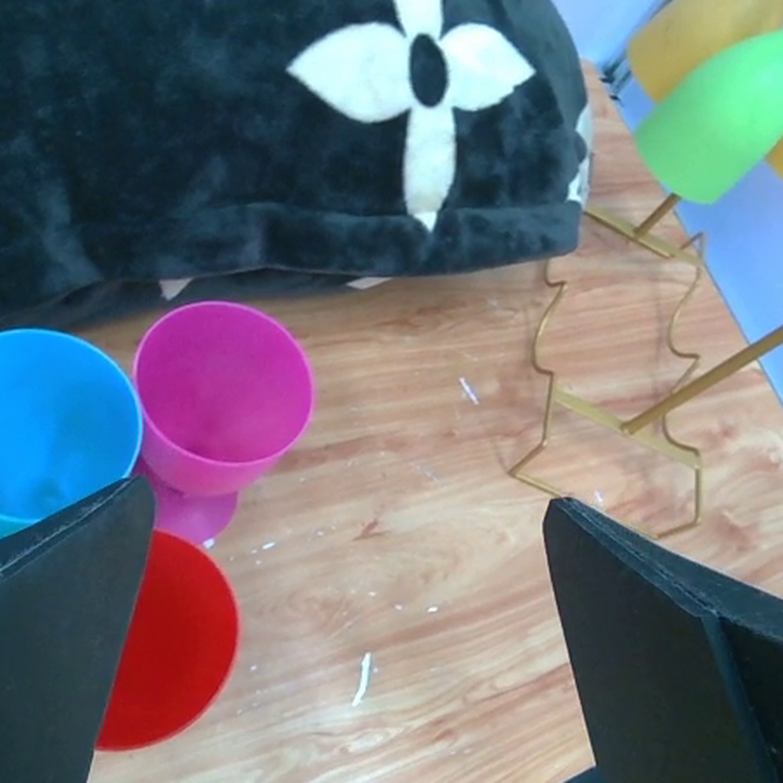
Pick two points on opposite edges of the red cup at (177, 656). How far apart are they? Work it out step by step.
Physical size: about 7.1 cm
Endpoints: (155, 742), (205, 552)
Apparent size = sqrt((205 - 155)^2 + (742 - 552)^2) = 196 px
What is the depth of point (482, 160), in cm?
42.3
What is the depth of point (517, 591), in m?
0.507
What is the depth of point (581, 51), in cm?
84.8
